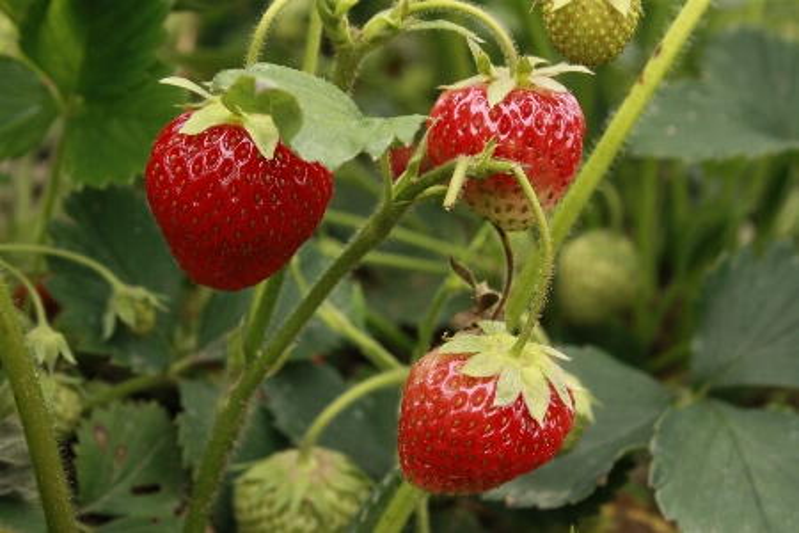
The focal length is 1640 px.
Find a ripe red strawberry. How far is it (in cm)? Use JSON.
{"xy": [231, 203], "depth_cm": 29.3}
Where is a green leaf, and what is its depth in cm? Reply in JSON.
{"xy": [324, 116], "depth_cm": 27.1}
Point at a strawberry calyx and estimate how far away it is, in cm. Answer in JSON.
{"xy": [515, 75], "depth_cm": 30.3}
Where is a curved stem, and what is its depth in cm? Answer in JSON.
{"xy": [544, 258], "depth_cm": 28.7}
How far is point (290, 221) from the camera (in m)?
0.29
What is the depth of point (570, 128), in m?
0.30
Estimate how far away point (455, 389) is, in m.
0.29
